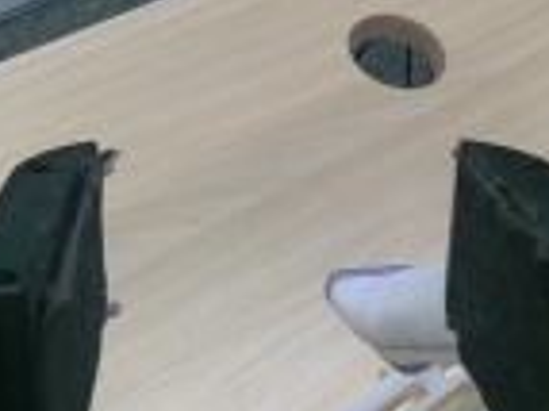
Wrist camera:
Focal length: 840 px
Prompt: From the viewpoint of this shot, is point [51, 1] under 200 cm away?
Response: yes

